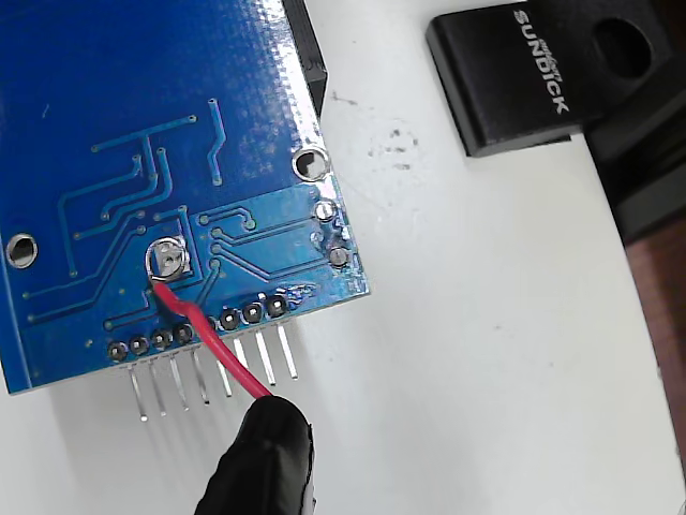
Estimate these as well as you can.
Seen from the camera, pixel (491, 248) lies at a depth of 24.8 centimetres.
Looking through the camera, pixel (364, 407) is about 23.1 centimetres away.
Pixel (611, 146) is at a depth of 25.0 centimetres.
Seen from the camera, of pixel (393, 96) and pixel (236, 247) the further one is pixel (393, 96).
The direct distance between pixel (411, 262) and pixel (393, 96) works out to 6.0 centimetres.
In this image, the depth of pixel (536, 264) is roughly 25.0 centimetres.
